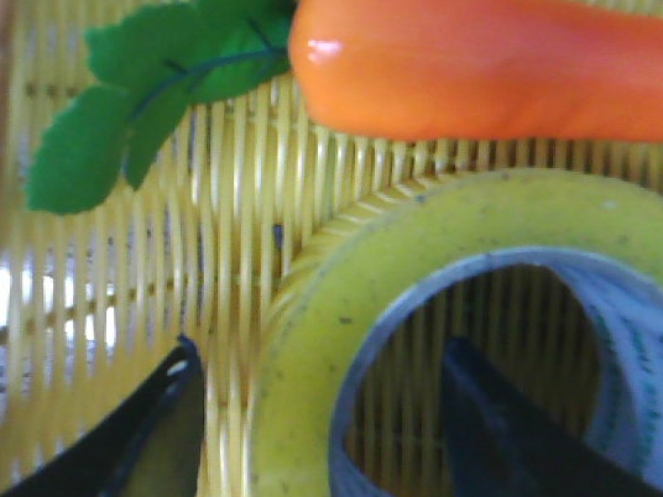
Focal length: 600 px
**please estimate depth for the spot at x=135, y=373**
About 15cm from the camera.

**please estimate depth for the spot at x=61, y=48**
About 12cm from the camera.

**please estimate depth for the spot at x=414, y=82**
About 13cm from the camera.

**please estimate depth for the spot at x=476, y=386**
About 9cm from the camera.

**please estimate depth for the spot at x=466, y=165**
About 17cm from the camera.

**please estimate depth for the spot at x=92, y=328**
About 14cm from the camera.

